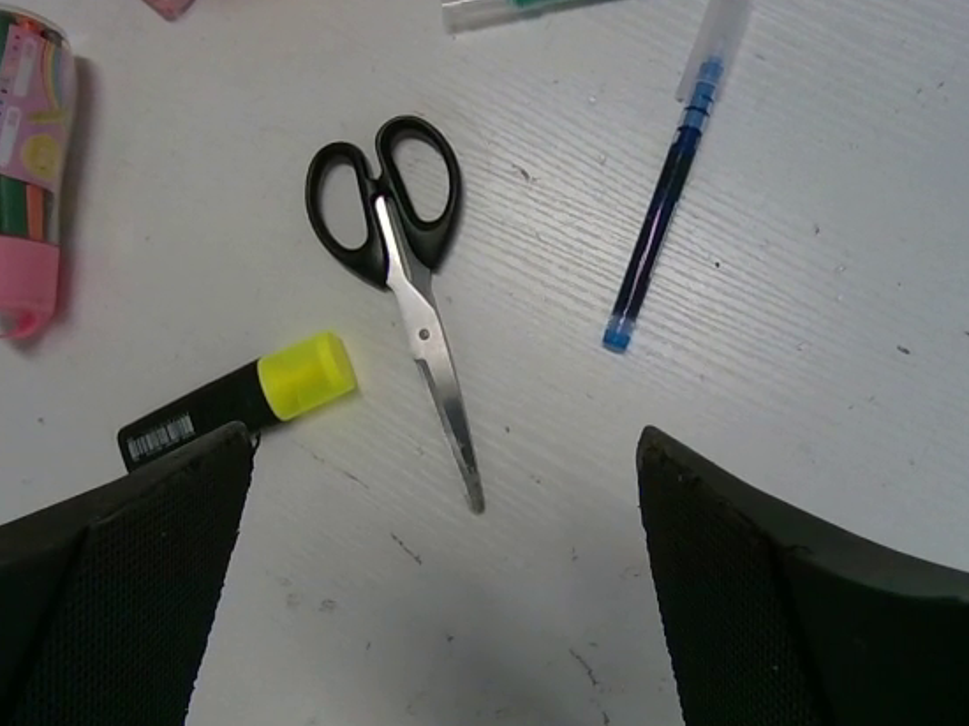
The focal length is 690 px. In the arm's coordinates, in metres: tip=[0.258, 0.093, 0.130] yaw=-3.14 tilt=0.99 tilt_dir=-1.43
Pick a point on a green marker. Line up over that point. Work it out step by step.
Green marker: pixel (495, 2)
Going straight down, the gripper lands at: (515, 436)
Offset right in the image ≈ -0.009 m
Offset up in the image ≈ 0.174 m
Image right, in the arm's axes = (cos(yaw), sin(yaw)) = (cos(-3.14), sin(-3.14)) = (-1.000, -0.002)
Image up, in the arm's axes = (-sin(yaw), cos(yaw)) = (0.002, -1.000)
Move = offset right × image right + offset up × image up = -0.009 × (-1.000, -0.002) + 0.174 × (0.002, -1.000) = (0.009, -0.174) m
Goal = tip + move = (0.258, 0.093) + (0.009, -0.174) = (0.267, -0.081) m
Distance to move = √(0.009² + (-0.174)²) = 0.174 m
Lined up before the move (within 0.02 m)? 0.174 ≥ 0.02, so no
